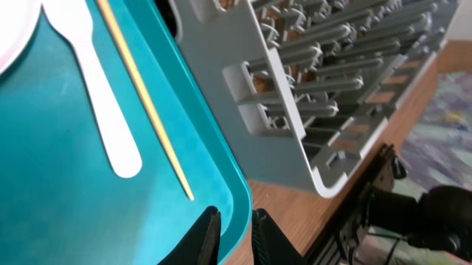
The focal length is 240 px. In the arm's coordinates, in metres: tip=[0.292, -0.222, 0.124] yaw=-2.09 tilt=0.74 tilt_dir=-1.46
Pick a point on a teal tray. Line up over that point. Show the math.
Teal tray: pixel (84, 216)
Spot straight below the gripper: (143, 167)
Error right in the image ~ -0.042 m
Error up in the image ~ -0.034 m
Image right, in the arm's axes = (cos(yaw), sin(yaw)) = (cos(-2.09), sin(-2.09)) = (-0.496, -0.868)
Image up, in the arm's axes = (-sin(yaw), cos(yaw)) = (0.868, -0.496)
Move = error right * image right + error up * image up = -0.042 * (-0.496, -0.868) + (-0.034) * (0.868, -0.496) = (-0.009, 0.053) m
Target = tip + move = (0.292, -0.222) + (-0.009, 0.053) = (0.283, -0.169) m
Distance to move = sqrt((-0.009)**2 + 0.053**2) = 0.054 m
Lined up to begin with (within 0.02 m)? 0.054 >= 0.02, so no
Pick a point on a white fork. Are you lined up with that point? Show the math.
White fork: pixel (68, 13)
Spot straight below the gripper: (143, 167)
Error right in the image ~ -0.049 m
Error up in the image ~ 0.110 m
Image right, in the arm's axes = (cos(yaw), sin(yaw)) = (cos(-2.09), sin(-2.09)) = (-0.496, -0.868)
Image up, in the arm's axes = (-sin(yaw), cos(yaw)) = (0.868, -0.496)
Move = error right * image right + error up * image up = -0.049 * (-0.496, -0.868) + 0.110 * (0.868, -0.496) = (0.120, -0.012) m
Target = tip + move = (0.292, -0.222) + (0.120, -0.012) = (0.412, -0.234) m
Distance to move = sqrt(0.120**2 + (-0.012)**2) = 0.121 m
Lined up (within 0.02 m)? 0.121 >= 0.02, so no
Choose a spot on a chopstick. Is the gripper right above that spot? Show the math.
Chopstick: pixel (164, 137)
Spot straight below the gripper: (143, 167)
Error right in the image ~ 0.019 m
Error up in the image ~ 0.023 m
Image right, in the arm's axes = (cos(yaw), sin(yaw)) = (cos(-2.09), sin(-2.09)) = (-0.496, -0.868)
Image up, in the arm's axes = (-sin(yaw), cos(yaw)) = (0.868, -0.496)
Move = error right * image right + error up * image up = 0.019 * (-0.496, -0.868) + 0.023 * (0.868, -0.496) = (0.011, -0.028) m
Target = tip + move = (0.292, -0.222) + (0.011, -0.028) = (0.303, -0.250) m
Distance to move = sqrt(0.011**2 + (-0.028)**2) = 0.030 m
Lined up (within 0.02 m)? 0.030 >= 0.02, so no
